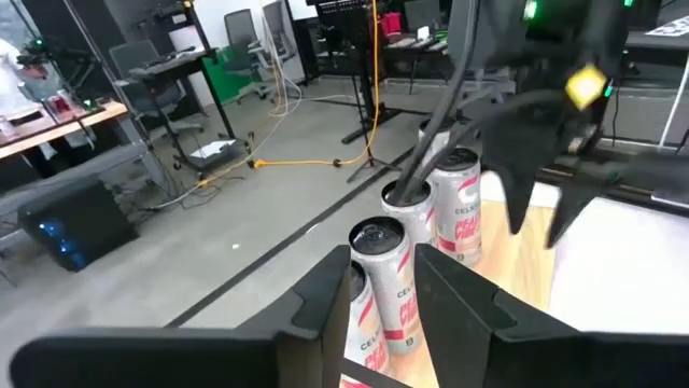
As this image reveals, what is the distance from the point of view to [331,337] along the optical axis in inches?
2.63

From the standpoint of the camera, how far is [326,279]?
7.9 cm

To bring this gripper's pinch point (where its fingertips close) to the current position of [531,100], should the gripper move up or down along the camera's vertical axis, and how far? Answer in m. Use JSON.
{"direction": "up", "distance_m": 0.087}

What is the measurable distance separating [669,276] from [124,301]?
2316 mm

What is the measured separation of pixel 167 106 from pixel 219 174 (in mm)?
1131

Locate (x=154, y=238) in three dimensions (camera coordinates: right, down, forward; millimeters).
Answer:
(-1368, 294, 2451)

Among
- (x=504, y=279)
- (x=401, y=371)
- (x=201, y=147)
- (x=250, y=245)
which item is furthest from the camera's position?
(x=201, y=147)

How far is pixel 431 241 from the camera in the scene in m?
0.391

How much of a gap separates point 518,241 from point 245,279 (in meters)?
1.644

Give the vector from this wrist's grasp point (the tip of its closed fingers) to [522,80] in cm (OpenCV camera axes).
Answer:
(12.4, -10.9, 15.5)

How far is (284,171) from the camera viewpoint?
2.877m

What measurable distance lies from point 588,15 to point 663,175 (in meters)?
0.118

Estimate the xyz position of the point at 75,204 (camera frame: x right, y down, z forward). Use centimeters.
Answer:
(-175.7, 4.5, 222.7)

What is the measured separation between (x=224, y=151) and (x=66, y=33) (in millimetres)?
1971

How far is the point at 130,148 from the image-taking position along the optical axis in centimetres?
257.0

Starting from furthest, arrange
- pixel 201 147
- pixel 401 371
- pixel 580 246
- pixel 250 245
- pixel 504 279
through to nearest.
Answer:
1. pixel 201 147
2. pixel 250 245
3. pixel 580 246
4. pixel 504 279
5. pixel 401 371

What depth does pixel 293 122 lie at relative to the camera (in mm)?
3790

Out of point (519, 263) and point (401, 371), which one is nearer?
point (401, 371)

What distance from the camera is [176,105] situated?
12.061 ft

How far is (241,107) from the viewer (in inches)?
184.92

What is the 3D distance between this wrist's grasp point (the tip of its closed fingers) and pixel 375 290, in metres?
0.231

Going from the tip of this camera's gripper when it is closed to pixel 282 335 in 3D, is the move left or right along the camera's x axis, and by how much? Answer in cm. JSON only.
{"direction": "left", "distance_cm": 1.7}

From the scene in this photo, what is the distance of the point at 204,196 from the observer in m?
2.820

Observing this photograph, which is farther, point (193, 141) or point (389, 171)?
point (193, 141)

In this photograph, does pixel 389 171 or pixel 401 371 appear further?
pixel 389 171

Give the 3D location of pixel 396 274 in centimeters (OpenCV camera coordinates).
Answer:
(4.6, 7.2, 32.4)

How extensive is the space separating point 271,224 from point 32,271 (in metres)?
1.782
